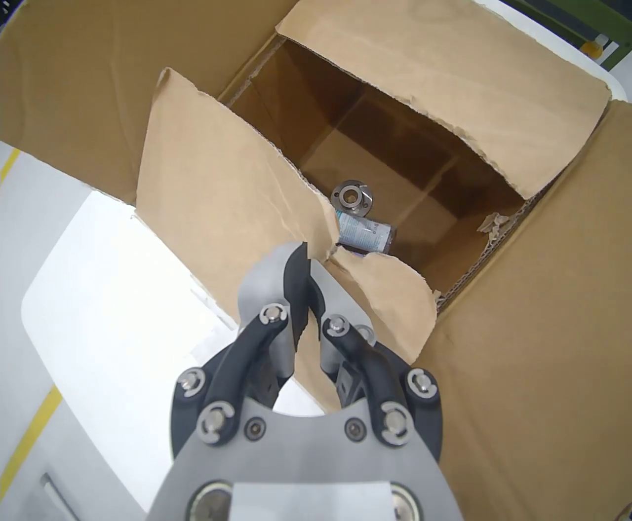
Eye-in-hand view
The spray bottle at pixel (x=366, y=235) lies at a distance from the metal flange at pixel (x=352, y=197) of about 6.8cm.
Between the spray bottle at pixel (x=366, y=235) and the spot at (x=117, y=108), the more distant from the lens is the spray bottle at pixel (x=366, y=235).
In camera coordinates, the metal flange at pixel (x=352, y=197) has a depth of 31.4cm.
Going straight from the spot at (x=464, y=134) to the spot at (x=416, y=218) covers 16.3cm.
Between the spot at (x=353, y=328) and the spot at (x=416, y=218), the one closer to the camera is the spot at (x=353, y=328).
From where the picture was taken, the spot at (x=61, y=432) is about 40.5cm away.
Measured from the camera, the closer of the spot at (x=514, y=323) and the spot at (x=479, y=161) is the spot at (x=514, y=323).
The camera's distance to the spot at (x=464, y=134) comes out to 14.8cm.
